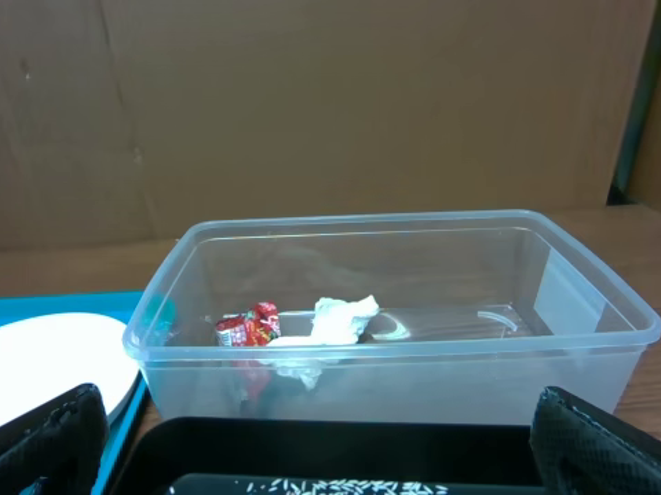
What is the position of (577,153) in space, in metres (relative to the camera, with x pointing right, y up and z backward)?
(0.328, 0.125, -0.599)

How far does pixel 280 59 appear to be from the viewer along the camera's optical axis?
51.7cm

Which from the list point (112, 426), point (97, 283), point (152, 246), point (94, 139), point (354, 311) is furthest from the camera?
point (152, 246)

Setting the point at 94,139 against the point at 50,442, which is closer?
the point at 50,442

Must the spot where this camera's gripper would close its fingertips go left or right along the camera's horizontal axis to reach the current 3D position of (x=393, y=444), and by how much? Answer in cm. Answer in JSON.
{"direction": "right", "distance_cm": 3.8}

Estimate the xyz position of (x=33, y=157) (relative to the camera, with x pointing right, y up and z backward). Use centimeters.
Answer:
(-36.9, 11.2, -54.0)

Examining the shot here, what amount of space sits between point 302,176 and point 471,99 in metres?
0.232

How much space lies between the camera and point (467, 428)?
244mm

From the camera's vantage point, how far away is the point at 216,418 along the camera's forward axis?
10.13 inches

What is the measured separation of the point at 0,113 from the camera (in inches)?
20.22

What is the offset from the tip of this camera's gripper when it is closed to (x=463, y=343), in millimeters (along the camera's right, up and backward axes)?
(74, -17, -146)

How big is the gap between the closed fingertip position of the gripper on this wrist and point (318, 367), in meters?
0.158

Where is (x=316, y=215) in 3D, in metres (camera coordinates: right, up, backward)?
(-0.020, 0.044, -0.610)

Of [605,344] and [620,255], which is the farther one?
[620,255]

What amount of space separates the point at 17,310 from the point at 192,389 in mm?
300

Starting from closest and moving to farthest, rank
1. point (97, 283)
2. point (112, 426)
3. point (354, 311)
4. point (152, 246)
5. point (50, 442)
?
1. point (50, 442)
2. point (112, 426)
3. point (354, 311)
4. point (97, 283)
5. point (152, 246)

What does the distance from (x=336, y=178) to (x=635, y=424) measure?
40.6cm

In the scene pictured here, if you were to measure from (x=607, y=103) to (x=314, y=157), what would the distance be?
1.244ft

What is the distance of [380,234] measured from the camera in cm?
40.6

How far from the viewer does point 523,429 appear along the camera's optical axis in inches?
9.47

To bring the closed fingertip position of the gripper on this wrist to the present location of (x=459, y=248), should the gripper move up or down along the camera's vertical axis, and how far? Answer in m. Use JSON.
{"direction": "up", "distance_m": 0.034}

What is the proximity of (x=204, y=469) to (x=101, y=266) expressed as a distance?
35.9cm

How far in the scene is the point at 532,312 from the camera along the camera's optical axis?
0.389m

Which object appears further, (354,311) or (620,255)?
(620,255)

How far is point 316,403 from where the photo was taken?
266mm

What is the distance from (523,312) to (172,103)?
44.6 cm

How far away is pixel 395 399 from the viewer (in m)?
0.264
